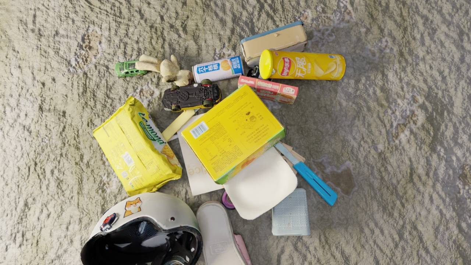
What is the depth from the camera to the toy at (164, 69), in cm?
90.4
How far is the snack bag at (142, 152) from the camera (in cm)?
87.2
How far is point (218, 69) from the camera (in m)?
0.883
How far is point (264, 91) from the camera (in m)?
0.873
